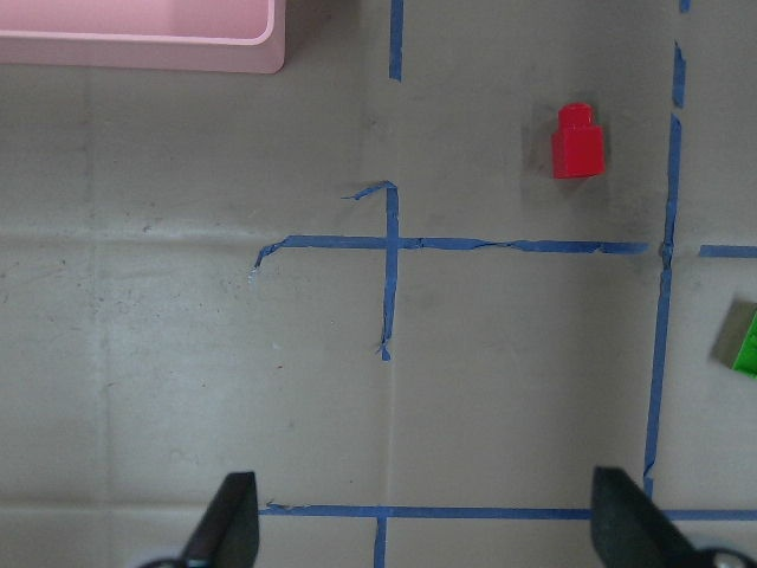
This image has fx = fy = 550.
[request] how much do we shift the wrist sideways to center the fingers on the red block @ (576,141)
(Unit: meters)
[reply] Right 0.142 meters.
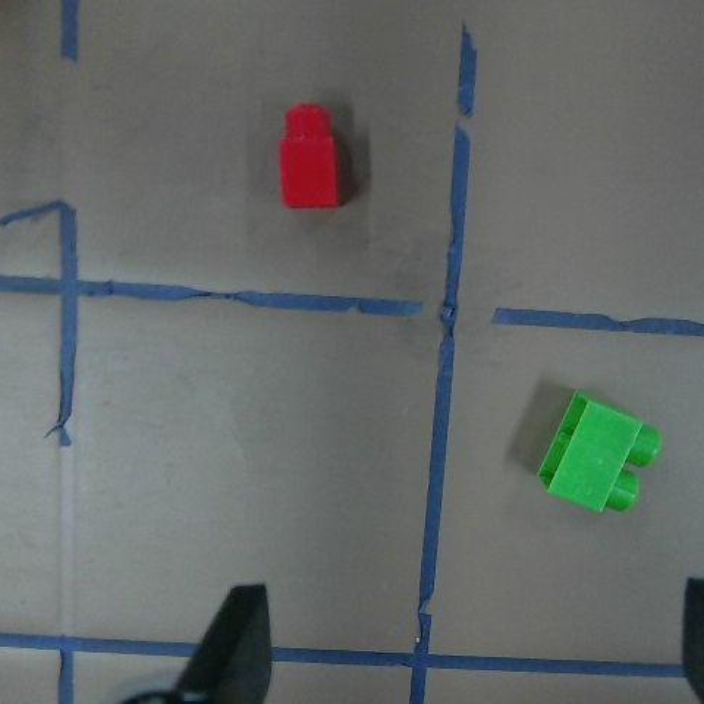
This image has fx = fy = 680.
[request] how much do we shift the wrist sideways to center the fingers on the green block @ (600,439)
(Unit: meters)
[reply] Right 0.096 meters.
